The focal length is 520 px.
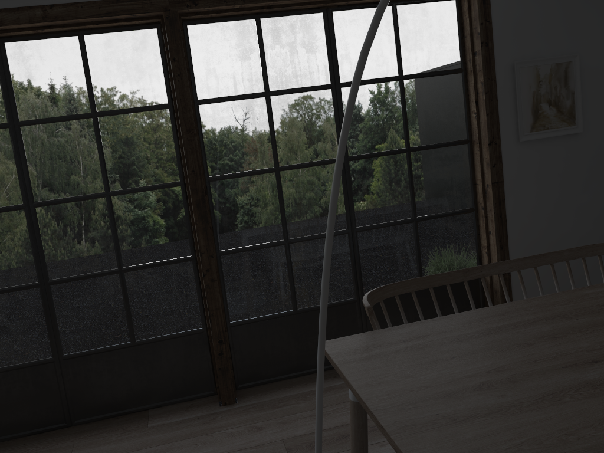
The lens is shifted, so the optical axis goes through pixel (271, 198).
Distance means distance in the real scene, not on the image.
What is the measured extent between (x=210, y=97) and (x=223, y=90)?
8 centimetres

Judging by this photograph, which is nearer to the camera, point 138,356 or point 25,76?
point 25,76

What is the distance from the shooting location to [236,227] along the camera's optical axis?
301 centimetres

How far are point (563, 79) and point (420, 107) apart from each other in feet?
2.82

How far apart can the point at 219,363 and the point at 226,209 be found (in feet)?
2.83

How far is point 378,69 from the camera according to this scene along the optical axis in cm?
307

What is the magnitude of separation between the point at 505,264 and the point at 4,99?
256cm

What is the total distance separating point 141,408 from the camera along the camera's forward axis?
9.85 feet

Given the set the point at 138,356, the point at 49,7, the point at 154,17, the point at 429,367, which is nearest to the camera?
the point at 429,367

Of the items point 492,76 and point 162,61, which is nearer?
point 162,61

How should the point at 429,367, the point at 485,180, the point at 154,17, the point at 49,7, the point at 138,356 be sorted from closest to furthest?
the point at 429,367 < the point at 49,7 < the point at 154,17 < the point at 138,356 < the point at 485,180

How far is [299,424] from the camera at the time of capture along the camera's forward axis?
2.66m

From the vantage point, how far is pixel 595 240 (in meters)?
3.31

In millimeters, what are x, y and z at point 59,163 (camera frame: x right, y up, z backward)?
(-1137, 187, -2792)

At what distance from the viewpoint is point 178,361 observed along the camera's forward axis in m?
3.02

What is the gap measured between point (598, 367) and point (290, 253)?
1.86 m

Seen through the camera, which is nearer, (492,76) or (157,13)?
(157,13)

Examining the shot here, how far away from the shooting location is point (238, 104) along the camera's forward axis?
2.94m

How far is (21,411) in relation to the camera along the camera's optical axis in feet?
9.46

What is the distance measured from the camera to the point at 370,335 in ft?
5.90

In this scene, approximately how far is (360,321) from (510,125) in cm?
148

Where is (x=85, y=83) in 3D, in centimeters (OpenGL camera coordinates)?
(-99, 61, -278)

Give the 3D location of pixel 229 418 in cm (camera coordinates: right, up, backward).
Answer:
(-23, -119, -281)
